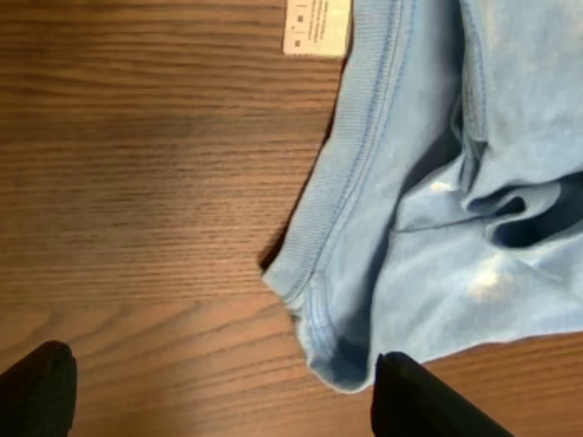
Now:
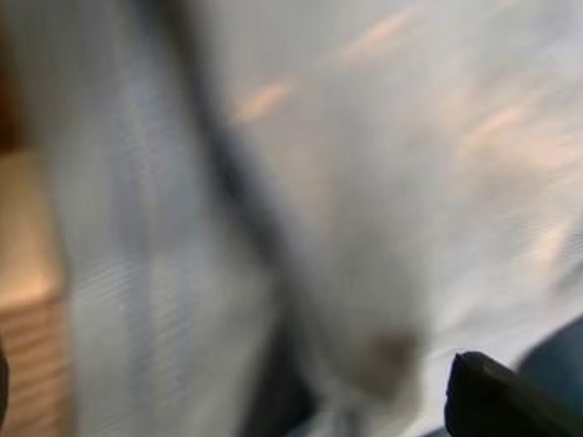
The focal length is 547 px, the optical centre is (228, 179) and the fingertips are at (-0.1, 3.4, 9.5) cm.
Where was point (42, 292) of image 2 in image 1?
[340, 55]
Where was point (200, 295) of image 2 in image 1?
[410, 79]
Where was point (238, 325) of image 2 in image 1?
[428, 103]
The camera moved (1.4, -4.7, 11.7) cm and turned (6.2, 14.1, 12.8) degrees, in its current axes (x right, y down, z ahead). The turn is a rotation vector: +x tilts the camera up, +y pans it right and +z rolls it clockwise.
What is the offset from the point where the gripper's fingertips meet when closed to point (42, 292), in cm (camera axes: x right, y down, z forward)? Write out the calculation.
In image 1: (340, 55)
Lens distortion: small
Without the rotation = (340, 55) rotated by (-6.2, -14.1, -12.8) degrees = (181, 111)
Disparity in y = 111 - 292 = -181 px
Pixels from centre = 111 - 179 = -68 px
Depth = (focal length · move down - pixels from centre · move ahead) / disparity = (547 · (-4.7) - (-68) · 11.7) / (-181) = (-2570.9 - (-795.6)) / (-181) = -1775.3 / (-181) = 9.8 cm
Right of the camera = (x - centre x) · depth / focal length = (42 - 228) · 9.8 / 547 = -3.3 cm
Down from the camera = (y - centre y) · depth / focal length = (292 - 179) · 9.8 / 547 = 2.0 cm
From the fingertips = (right, down, depth) - fingertips = (-3.3, 2.0, 9.8) - (-0.1, 3.4, 9.5) = (-3.2, -1.4, 0.3) cm
Between the fingers? maybe
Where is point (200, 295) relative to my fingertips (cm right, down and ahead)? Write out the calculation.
In image 1: (410, 79)
Lens distortion: small
Without the rotation = (410, 79) rotated by (-6.2, -14.1, -12.8) degrees = (250, 121)
Disparity in y = 121 - 295 = -174 px
Pixels from centre = 121 - 179 = -58 px
Depth = (focal length · move down - pixels from centre · move ahead) / disparity = (547 · (-4.7) - (-58) · 11.7) / (-174) = (-2570.9 - (-678.6)) / (-174) = -1892.3 / (-174) = 10.9 cm
Right of the camera = (x - centre x) · depth / focal length = (200 - 228) · 10.9 / 547 = -0.6 cm
Down from the camera = (y - centre y) · depth / focal length = (295 - 179) · 10.9 / 547 = 2.3 cm
From the fingertips = (right, down, depth) - fingertips = (-0.6, 2.3, 10.9) - (-0.1, 3.4, 9.5) = (-0.5, -1.1, 1.4) cm
Between the fingers? no
